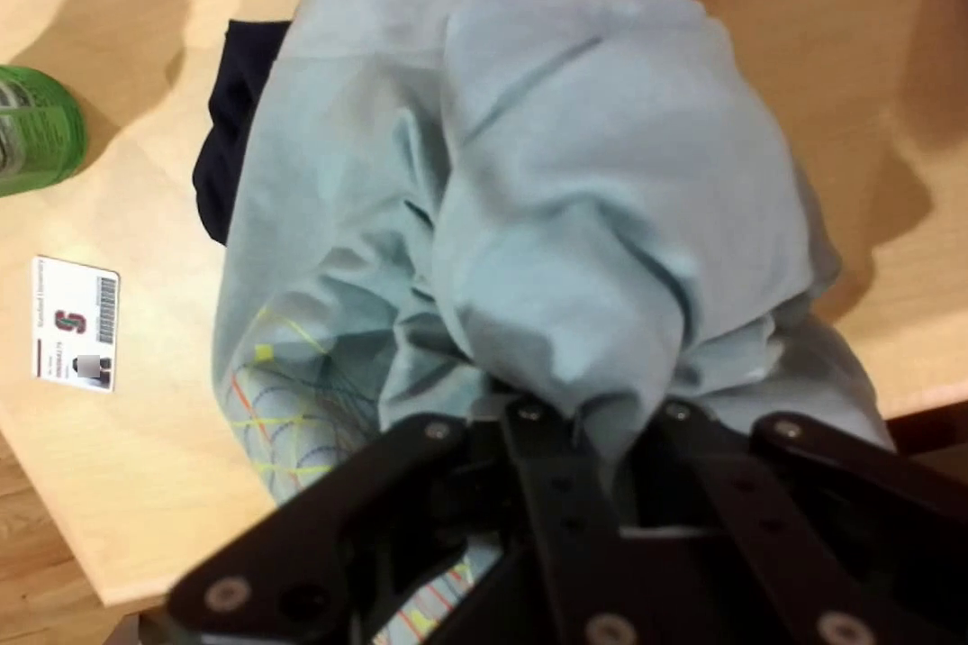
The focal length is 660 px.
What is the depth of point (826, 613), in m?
0.07
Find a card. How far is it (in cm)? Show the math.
Pixel: (76, 287)
Opposite edges: (33, 322), (116, 326)
Span in the image = √((116 - 33)² + (326 - 322)²) = 83 px
Actual span ≈ 5.5 cm
Distance from the camera = focal length · actual span / span in the image = 660 · 5.5 / 83 = 43.7 cm
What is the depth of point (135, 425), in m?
0.44
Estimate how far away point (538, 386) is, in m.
0.14
